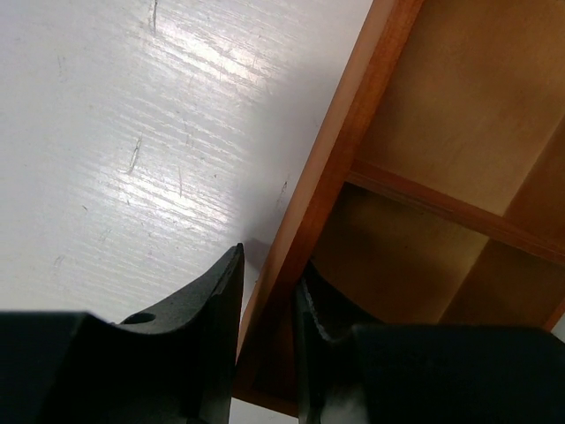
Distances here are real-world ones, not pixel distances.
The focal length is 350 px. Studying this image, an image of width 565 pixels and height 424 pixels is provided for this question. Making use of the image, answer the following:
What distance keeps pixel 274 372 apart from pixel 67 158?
125mm

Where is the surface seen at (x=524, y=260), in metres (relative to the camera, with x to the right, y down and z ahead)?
(0.093, 0.017, 0.130)

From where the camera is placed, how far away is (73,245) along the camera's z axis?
0.160m

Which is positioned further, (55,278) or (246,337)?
(55,278)

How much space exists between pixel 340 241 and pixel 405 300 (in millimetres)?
43

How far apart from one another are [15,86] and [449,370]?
0.178m

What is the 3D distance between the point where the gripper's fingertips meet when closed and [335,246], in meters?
0.030

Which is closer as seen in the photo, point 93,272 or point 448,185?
point 448,185

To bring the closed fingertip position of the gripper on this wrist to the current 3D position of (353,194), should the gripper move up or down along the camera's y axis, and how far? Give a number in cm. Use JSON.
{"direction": "up", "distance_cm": 2.6}

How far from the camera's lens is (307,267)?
0.380ft

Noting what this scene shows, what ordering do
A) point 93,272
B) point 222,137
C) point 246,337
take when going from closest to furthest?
point 246,337 → point 222,137 → point 93,272

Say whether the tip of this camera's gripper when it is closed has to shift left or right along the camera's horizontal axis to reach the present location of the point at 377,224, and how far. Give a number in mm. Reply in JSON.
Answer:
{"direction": "right", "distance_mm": 47}

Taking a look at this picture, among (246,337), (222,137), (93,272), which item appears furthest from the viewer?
(93,272)

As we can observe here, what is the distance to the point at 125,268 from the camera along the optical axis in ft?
0.535

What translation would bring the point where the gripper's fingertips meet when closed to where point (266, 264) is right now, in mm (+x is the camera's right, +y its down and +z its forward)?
(-1, 4, 0)

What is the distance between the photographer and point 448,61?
12.9 cm

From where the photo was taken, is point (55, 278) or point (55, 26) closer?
point (55, 26)

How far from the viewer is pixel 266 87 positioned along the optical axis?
0.450ft

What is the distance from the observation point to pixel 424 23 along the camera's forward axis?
125mm

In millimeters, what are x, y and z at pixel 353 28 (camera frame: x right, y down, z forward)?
(27, -70, 130)

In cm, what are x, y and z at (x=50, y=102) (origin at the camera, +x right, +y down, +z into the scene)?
(-9.6, -4.6, 14.2)

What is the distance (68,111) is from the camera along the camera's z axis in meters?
0.142

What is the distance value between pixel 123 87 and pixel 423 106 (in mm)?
120

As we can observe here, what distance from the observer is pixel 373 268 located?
0.155m

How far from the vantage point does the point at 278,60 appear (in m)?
0.134

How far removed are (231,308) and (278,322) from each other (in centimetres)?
1.6

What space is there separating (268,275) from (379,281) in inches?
2.21
